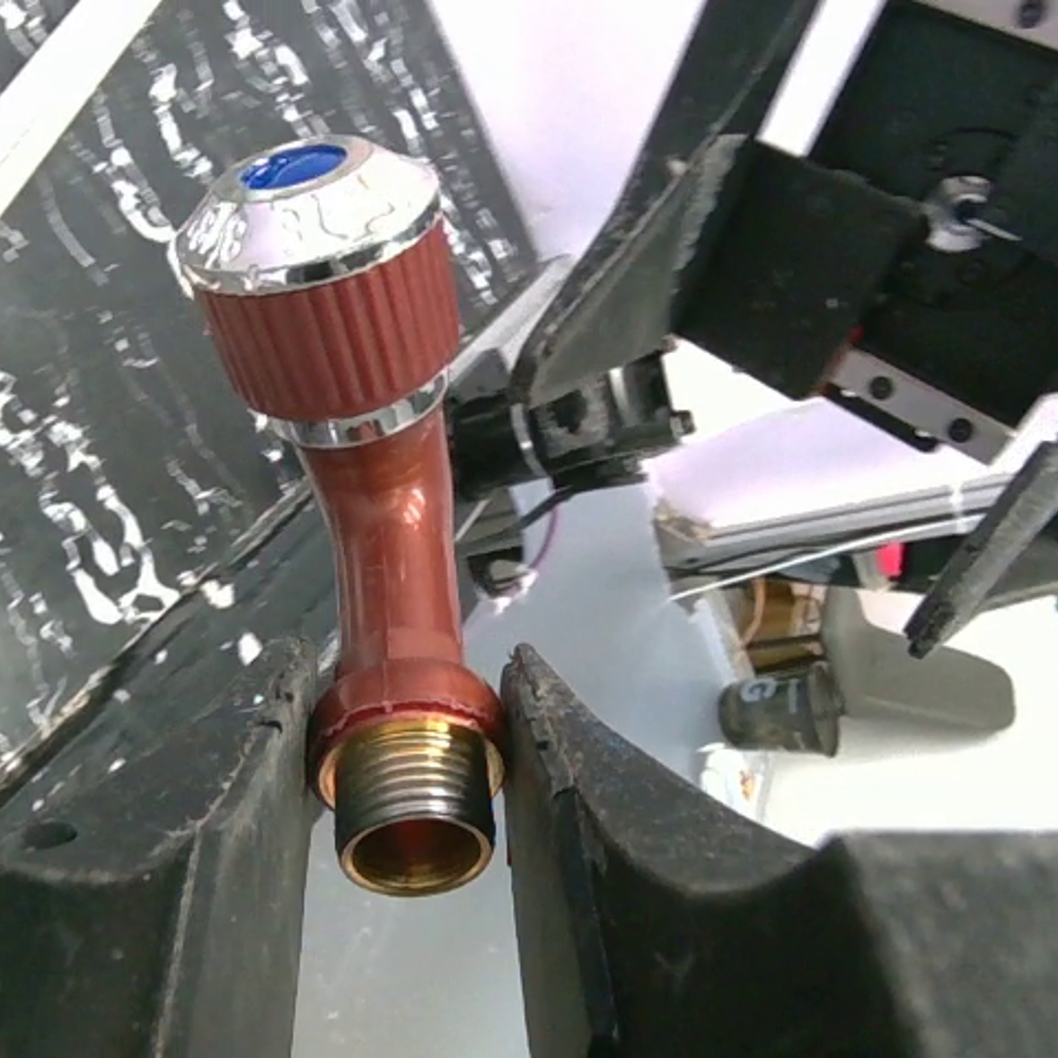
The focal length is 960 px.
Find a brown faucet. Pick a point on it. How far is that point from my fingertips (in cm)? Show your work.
Where the fingertips would meet: at (408, 652), depth: about 14.9 cm
Brown faucet: at (378, 552), depth: about 14.5 cm
Forward = object depth - fingertip depth = 14.5 - 14.9 = -0.4 cm
Right of the fingertips: about -0.5 cm
Down from the fingertips: about -1.6 cm
Total distance = sqrt(forward^2 + right^2 + down^2) = sqrt((-0.4)^2 + (-0.5)^2 + (-1.6)^2) = 1.7 cm
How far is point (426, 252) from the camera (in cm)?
12.8
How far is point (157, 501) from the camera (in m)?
0.417
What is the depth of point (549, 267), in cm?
79.6
